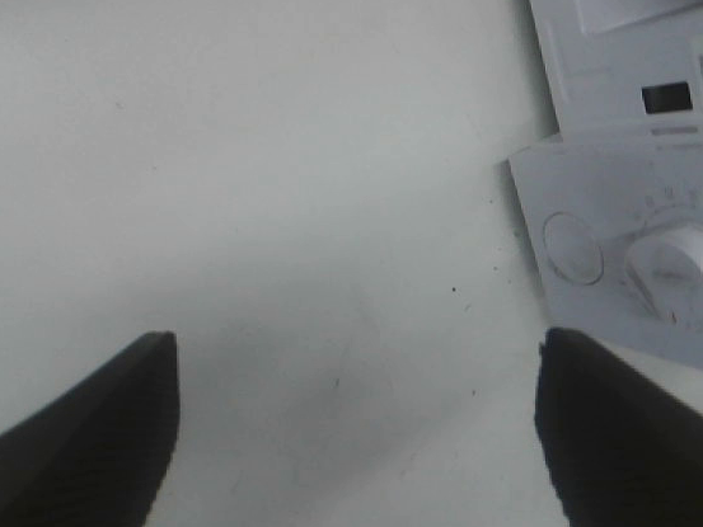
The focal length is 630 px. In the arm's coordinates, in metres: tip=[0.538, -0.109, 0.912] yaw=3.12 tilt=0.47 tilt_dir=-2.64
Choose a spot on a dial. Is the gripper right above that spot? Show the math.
Dial: at (684, 274)
Going straight down, the gripper lands at: (196, 235)
Error right in the picture ≈ 0.143 m
Error up in the picture ≈ -0.004 m
Picture right, in the arm's axes = (cos(yaw), sin(yaw)) = (cos(3.12), sin(3.12)) = (-1.000, 0.022)
Picture up, in the arm's axes = (-sin(yaw), cos(yaw)) = (-0.022, -1.000)
Move = error right · picture right + error up · picture up = 0.143 · (-1.000, 0.022) + (-0.004) · (-0.022, -1.000) = (-0.143, 0.007) m
Target = tip + move = (0.538, -0.109) + (-0.143, 0.007) = (0.395, -0.102) m
Distance to move = √((-0.143)² + 0.007²) = 0.143 m
Lined up (within 0.02 m)? 0.143 ≥ 0.02, so no
